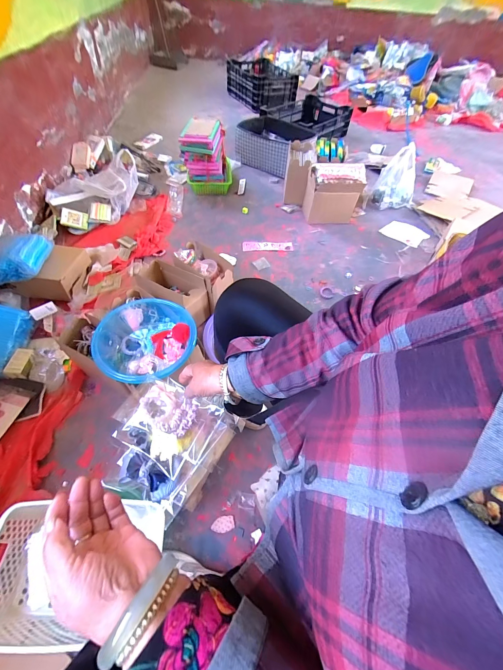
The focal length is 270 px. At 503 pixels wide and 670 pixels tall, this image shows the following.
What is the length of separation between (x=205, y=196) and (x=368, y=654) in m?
1.76

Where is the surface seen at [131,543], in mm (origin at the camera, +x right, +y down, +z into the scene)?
(-113, 196, 255)

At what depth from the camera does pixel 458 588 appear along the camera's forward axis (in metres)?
0.13

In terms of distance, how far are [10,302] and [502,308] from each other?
4.171ft

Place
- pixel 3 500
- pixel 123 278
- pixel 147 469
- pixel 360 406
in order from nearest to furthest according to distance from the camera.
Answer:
pixel 360 406 → pixel 147 469 → pixel 3 500 → pixel 123 278

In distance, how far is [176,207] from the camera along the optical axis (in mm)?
1421

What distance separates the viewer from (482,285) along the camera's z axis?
6.93 inches

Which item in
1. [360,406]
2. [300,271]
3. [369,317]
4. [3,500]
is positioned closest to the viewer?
[360,406]

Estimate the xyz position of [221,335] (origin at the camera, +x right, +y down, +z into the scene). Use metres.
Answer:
(-0.052, 0.000, 0.464)

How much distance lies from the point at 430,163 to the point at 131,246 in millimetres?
2138

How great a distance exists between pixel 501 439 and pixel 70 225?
5.010 ft

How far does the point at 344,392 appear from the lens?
0.25m

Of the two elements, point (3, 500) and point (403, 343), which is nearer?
point (403, 343)

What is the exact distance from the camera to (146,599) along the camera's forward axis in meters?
0.21

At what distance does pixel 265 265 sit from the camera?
1.23 m

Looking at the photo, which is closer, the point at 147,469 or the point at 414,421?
the point at 414,421

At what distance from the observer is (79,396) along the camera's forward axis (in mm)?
796

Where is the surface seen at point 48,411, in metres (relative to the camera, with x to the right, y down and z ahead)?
(-0.570, 0.214, 0.761)

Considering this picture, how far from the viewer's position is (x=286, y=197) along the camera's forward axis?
1488 millimetres

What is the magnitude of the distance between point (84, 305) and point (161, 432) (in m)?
0.72

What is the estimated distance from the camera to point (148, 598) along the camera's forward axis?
0.21 m

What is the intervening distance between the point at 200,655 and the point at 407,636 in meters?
0.15

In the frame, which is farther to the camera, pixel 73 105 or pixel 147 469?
pixel 73 105
